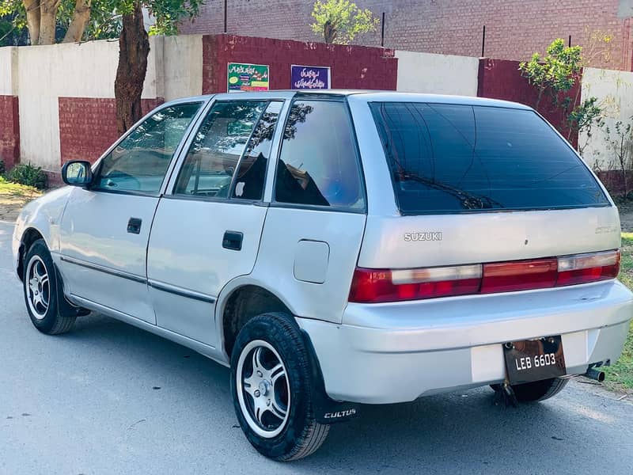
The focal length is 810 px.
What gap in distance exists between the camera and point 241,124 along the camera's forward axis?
14.9 feet

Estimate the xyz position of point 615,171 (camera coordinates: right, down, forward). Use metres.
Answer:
(6.35, -1.40, 17.28)

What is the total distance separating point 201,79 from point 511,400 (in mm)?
9827

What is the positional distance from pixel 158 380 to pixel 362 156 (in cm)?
228

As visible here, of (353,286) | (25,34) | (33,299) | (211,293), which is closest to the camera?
(353,286)

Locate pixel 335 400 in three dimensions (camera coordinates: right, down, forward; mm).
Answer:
(84, 740, 3684)

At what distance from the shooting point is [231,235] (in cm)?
423

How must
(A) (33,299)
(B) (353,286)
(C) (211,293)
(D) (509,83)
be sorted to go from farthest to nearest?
(D) (509,83) > (A) (33,299) > (C) (211,293) > (B) (353,286)

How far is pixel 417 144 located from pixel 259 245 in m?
0.92

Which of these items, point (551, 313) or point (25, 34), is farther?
point (25, 34)

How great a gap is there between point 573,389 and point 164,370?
2661 mm

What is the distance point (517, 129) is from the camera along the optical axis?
432 centimetres

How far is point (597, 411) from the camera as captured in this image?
4.81 meters

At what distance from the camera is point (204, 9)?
30.2 m

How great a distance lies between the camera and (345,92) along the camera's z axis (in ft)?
13.7

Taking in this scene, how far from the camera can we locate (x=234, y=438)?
4.27m

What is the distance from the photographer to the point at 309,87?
46.1 ft

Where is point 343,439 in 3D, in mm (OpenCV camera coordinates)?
(144, 1066, 4285)

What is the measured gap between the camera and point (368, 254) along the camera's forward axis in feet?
11.5

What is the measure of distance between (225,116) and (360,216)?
1450 mm

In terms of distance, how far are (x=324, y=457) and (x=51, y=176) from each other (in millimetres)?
14166

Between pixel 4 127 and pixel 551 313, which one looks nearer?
pixel 551 313

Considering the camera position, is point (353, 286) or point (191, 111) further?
point (191, 111)
